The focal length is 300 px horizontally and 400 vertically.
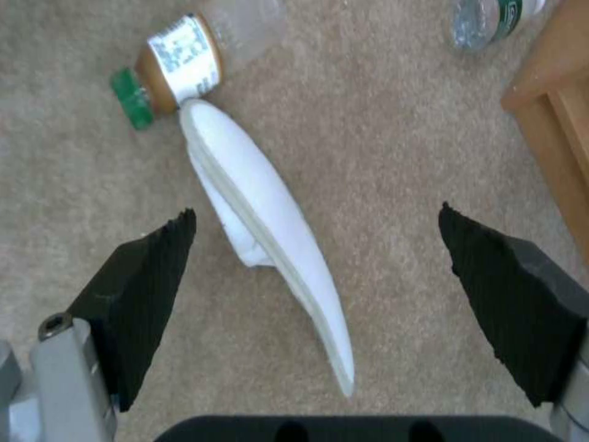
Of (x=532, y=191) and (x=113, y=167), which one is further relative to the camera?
(x=532, y=191)

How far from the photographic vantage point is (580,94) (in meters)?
0.405

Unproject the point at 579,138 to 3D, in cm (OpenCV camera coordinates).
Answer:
(40.1, -8.6, 41.8)

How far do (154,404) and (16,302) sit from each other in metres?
0.137

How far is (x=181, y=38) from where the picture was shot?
0.261 meters

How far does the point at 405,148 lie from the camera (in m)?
0.400

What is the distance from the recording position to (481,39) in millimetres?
407

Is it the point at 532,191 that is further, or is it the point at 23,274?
the point at 532,191

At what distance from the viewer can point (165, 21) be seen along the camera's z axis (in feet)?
1.000

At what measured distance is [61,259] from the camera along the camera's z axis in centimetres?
27.0

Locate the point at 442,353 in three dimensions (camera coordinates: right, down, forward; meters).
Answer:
(0.207, 0.140, 0.417)

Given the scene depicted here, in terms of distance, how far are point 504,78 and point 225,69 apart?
43.4cm

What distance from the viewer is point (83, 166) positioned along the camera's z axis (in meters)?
0.278

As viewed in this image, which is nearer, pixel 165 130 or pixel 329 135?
pixel 165 130

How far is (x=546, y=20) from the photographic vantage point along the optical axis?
0.509 m

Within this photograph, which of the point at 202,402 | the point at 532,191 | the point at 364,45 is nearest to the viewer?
the point at 202,402

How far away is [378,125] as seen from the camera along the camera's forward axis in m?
0.388

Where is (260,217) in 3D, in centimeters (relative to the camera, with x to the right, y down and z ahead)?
(-2.7, -0.2, 24.2)

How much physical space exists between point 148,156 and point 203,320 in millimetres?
136

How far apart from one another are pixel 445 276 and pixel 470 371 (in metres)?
0.115

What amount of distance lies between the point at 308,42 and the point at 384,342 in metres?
0.296

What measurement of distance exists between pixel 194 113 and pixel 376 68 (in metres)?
0.251

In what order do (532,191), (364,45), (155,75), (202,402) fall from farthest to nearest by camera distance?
(532,191)
(364,45)
(202,402)
(155,75)
